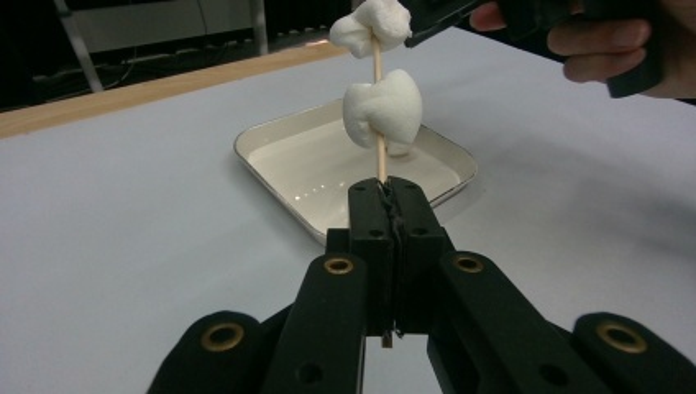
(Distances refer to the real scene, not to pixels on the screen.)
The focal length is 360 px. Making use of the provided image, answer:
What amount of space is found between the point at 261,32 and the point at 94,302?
176.9cm

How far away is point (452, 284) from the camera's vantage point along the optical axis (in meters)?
0.07

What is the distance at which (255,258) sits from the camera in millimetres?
221

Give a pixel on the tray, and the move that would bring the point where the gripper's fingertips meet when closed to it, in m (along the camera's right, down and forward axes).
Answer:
(271,164), offset (-0.071, -0.034, 0.175)

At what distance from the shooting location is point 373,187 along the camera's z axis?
0.10m

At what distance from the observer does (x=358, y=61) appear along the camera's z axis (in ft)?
1.54

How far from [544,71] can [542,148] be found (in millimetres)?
208

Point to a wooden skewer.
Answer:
(381,160)

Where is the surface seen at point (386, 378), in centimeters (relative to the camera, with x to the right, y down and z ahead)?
(1.8, 8.7, 17.1)

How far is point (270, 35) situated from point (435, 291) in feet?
8.15

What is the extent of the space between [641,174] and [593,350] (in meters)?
0.34

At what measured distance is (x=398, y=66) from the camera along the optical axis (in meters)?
0.46

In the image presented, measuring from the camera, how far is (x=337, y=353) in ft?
0.17

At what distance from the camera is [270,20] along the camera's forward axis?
2209mm

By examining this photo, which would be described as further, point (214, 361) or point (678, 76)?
point (678, 76)

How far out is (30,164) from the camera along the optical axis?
275 millimetres

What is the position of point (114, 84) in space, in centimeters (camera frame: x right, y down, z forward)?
(-110.2, -53.2, 166.4)

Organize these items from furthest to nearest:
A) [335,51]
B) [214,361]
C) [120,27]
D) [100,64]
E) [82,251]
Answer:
[100,64] > [120,27] > [335,51] > [82,251] > [214,361]

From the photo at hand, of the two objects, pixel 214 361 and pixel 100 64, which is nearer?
pixel 214 361
